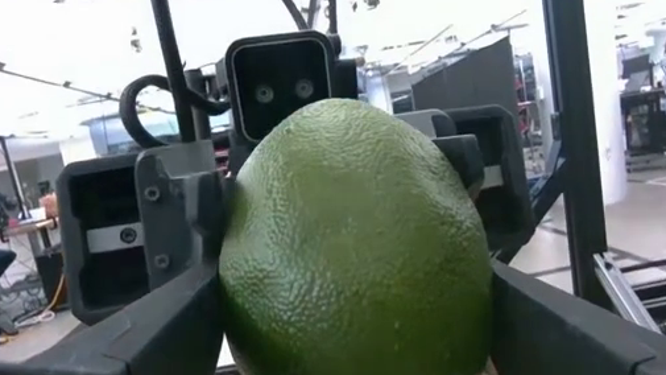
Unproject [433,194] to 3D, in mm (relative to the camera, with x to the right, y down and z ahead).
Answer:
(20, 2, 86)

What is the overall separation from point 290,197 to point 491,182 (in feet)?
0.411

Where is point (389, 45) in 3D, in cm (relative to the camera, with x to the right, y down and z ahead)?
(47.4, -120.2, 368.9)

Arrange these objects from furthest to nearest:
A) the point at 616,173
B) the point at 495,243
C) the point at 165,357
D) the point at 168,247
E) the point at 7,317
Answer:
the point at 616,173
the point at 7,317
the point at 495,243
the point at 168,247
the point at 165,357

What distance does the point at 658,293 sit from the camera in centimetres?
59.0

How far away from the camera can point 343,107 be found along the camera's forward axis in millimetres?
96

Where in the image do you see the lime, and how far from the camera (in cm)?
(358, 277), 7.6 cm

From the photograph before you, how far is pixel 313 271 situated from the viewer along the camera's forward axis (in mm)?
78

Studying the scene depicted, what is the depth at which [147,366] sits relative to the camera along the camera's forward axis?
62mm

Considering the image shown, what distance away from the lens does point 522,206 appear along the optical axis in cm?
18.0

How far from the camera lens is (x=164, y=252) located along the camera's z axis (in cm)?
14.4

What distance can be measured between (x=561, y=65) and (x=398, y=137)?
0.503 meters

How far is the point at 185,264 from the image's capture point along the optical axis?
0.145 meters

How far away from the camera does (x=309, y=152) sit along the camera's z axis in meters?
0.087

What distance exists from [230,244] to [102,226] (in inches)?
3.79

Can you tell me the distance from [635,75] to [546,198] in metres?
4.312

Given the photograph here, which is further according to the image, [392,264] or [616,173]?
[616,173]

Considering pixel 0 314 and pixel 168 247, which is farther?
pixel 0 314
